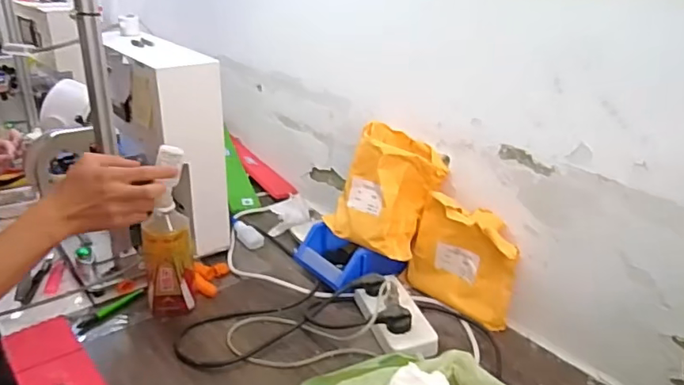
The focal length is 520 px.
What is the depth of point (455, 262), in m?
0.77
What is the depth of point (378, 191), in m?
0.81
